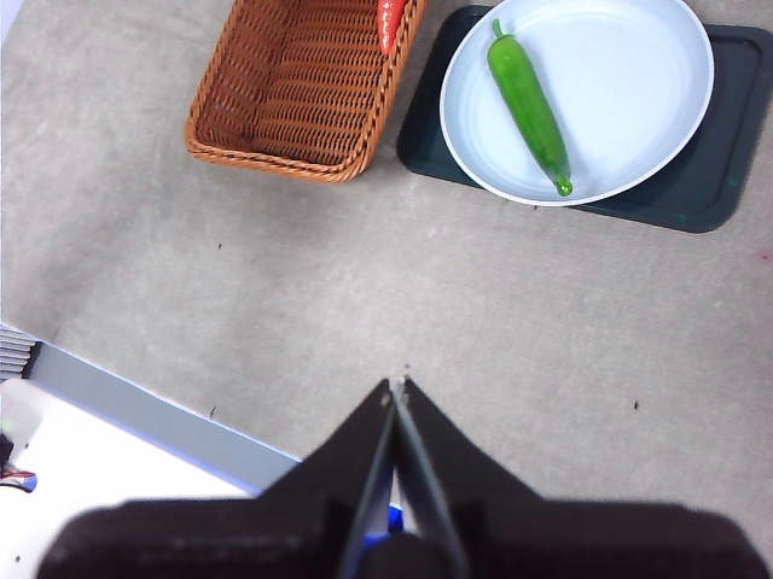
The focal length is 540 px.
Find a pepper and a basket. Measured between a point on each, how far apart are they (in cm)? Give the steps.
Pepper: pixel (530, 101), depth ≈ 41.7 cm
Basket: pixel (303, 91), depth ≈ 53.3 cm
Difference in the image plane ≈ 19.9 cm
Depth difference = 53.3 − 41.7 = 11.6 cm
Distance = √(difference in the image plane² + depth difference²) = √(19.9² + 11.6²) = 23.0 cm
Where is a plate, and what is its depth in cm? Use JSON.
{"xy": [628, 85], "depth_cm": 42.2}
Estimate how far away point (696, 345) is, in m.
0.372
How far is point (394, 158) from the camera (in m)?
0.491
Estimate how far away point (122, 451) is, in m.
0.516
